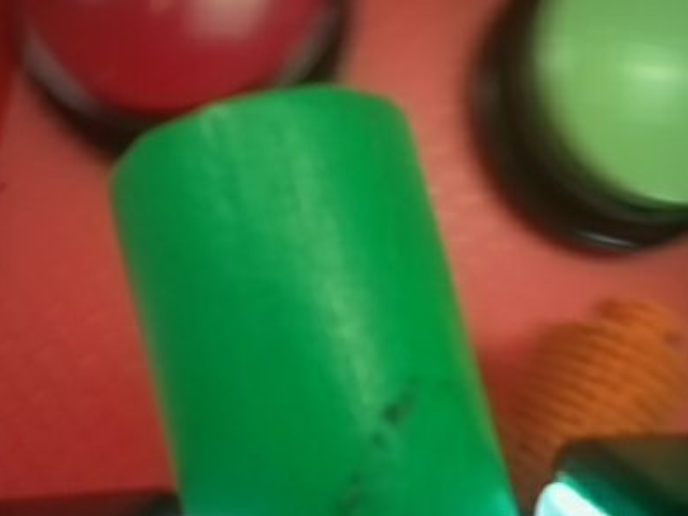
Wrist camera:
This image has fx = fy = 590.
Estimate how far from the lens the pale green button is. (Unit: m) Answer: about 0.137m
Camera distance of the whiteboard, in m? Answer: not in this picture
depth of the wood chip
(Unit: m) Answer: not found
